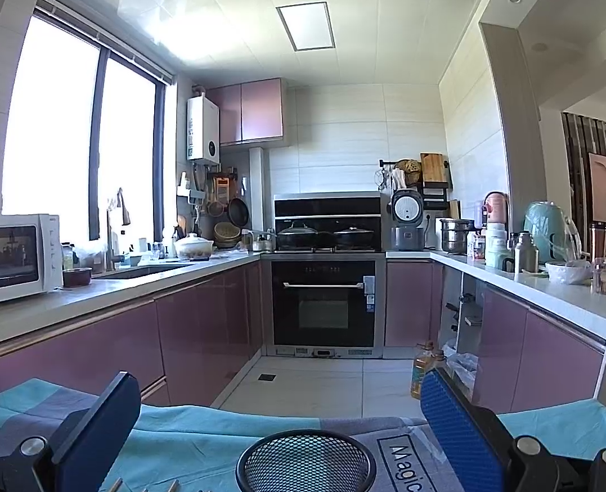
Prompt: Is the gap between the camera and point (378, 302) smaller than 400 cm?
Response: Yes.

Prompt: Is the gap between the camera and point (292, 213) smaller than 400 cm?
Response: Yes.

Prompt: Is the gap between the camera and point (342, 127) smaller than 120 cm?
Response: No.

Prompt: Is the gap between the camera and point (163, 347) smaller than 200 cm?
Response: Yes.

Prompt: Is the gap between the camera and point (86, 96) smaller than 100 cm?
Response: No.

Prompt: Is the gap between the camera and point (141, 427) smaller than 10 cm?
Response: No.

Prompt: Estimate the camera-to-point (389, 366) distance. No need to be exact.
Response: Approximately 224 cm.

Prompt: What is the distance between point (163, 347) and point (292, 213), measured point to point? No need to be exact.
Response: Approximately 182 cm.

